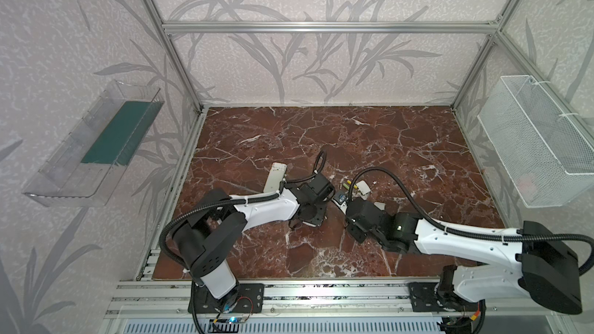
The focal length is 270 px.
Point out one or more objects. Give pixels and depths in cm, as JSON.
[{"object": "white battery cover", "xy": [362, 186], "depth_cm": 98.5}, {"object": "aluminium base rail", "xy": [130, 298], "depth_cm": 76.9}]
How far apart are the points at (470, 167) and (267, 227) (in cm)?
79.6
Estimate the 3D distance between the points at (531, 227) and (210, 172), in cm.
95.3
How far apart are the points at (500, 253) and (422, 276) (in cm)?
41.5
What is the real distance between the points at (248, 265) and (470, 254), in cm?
61.3
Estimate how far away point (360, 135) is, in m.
1.143
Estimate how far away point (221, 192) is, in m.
0.500
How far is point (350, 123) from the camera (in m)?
1.188
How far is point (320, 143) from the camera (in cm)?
111.3
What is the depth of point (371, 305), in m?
0.748
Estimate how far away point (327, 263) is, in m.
0.821
